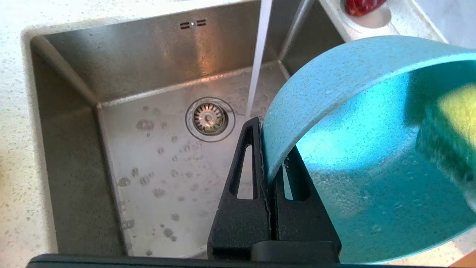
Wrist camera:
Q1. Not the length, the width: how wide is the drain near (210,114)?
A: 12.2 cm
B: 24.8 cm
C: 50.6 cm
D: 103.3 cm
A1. A: 12.2 cm

